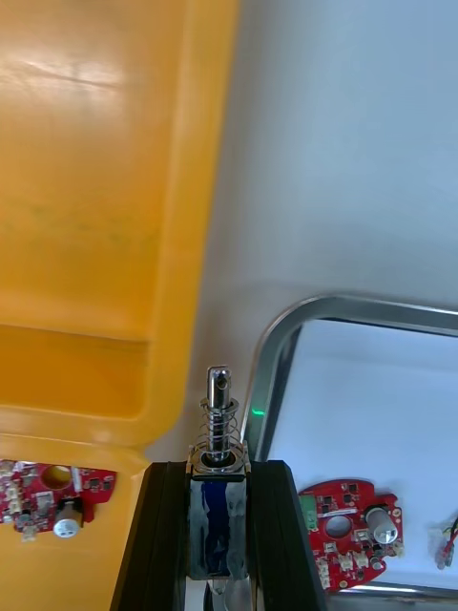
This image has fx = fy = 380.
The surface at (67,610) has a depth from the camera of 293 mm.
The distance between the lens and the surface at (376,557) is 267 mm.
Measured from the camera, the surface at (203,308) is 219 mm away.
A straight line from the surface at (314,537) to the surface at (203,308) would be 187 mm long.
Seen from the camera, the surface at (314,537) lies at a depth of 264 mm.
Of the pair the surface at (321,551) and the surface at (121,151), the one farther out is the surface at (321,551).
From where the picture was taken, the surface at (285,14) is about 174 mm away.
